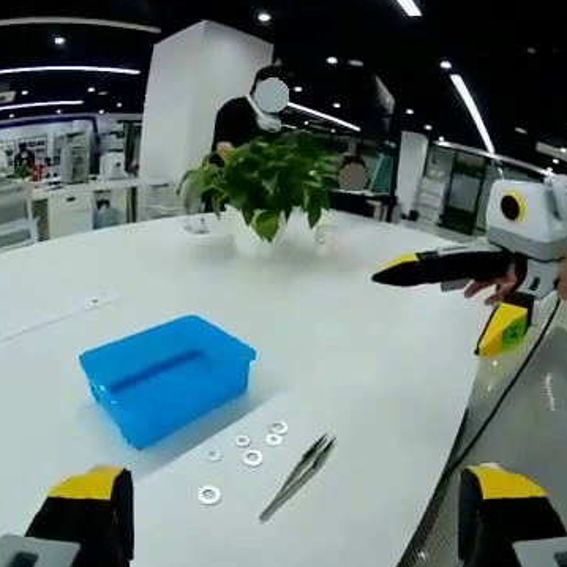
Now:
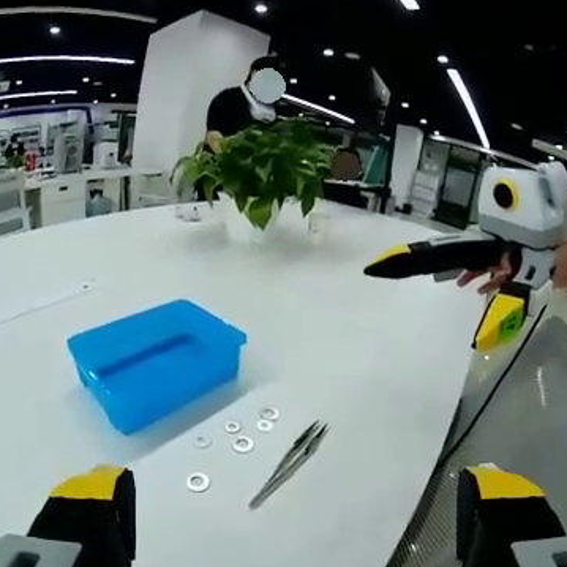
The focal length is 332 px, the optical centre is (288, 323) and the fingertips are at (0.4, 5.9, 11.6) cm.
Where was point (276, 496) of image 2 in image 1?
[285, 508]
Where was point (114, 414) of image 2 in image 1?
[126, 429]
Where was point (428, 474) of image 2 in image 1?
[434, 484]
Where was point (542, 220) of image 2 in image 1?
[548, 232]
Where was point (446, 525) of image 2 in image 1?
[452, 530]
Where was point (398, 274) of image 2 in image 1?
[406, 282]
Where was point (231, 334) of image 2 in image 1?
[240, 349]
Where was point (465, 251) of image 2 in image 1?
[471, 261]
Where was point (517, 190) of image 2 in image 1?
[523, 202]
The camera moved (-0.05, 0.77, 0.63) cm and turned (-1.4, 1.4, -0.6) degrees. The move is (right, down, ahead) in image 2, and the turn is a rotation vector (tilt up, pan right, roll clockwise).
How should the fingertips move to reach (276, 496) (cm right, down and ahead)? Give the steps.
Match in image 1: (285, 508)
Lens distortion: too large to triangulate
Estimated depth ≈ 24.7 cm
Right of the camera ≈ -1.0 cm
Down from the camera ≈ 14.2 cm
Offset = (right, down, depth) - fingertips = (-1.0, 14.2, 24.7) - (0.4, 5.9, 11.6) = (-1.4, 8.3, 13.1) cm
Between the fingers? no
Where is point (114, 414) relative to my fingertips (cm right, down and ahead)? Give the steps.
Match in image 1: (126, 429)
Lens distortion: too large to triangulate
Estimated depth ≈ 25.2 cm
Right of the camera ≈ -15.1 cm
Down from the camera ≈ 7.9 cm
Offset = (right, down, depth) - fingertips = (-15.1, 7.9, 25.2) - (0.4, 5.9, 11.6) = (-15.5, 2.0, 13.6) cm
Between the fingers? no
